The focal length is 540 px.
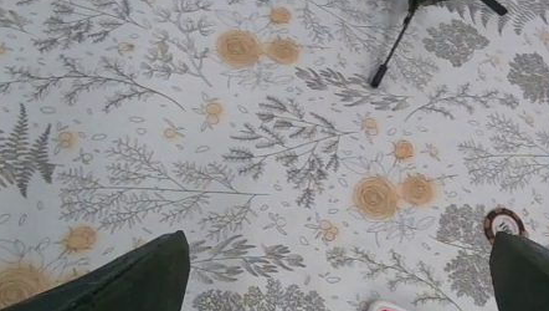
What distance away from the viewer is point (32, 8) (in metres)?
0.485

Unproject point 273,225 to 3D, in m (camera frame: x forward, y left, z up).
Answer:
(0.433, -0.001, -0.057)

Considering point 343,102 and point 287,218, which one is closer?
point 287,218

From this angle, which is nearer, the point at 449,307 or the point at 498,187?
the point at 449,307

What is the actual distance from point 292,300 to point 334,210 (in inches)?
3.24

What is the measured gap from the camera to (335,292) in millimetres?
417

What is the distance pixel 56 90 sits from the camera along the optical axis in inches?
18.00

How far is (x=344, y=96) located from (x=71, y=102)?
0.749 feet

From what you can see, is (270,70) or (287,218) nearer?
(287,218)

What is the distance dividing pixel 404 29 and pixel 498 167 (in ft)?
0.513

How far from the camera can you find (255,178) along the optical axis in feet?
1.467

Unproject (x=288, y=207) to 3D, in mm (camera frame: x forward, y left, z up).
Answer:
(441, -13, -43)

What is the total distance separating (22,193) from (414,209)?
308 mm

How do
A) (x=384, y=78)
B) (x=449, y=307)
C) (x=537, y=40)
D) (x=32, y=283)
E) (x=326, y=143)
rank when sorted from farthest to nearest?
(x=537, y=40), (x=384, y=78), (x=326, y=143), (x=449, y=307), (x=32, y=283)

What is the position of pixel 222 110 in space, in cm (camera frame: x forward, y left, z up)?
(46.8, 4.2, 3.8)

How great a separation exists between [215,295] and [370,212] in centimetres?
14.4

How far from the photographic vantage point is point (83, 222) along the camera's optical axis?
0.418 m

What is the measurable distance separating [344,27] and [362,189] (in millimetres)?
167

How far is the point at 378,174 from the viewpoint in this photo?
0.462 meters

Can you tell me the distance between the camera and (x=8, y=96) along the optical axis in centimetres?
45.0

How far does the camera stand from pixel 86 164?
43.5cm

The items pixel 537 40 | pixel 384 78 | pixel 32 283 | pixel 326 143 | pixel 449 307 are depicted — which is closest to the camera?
pixel 32 283

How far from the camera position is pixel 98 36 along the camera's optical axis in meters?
0.482
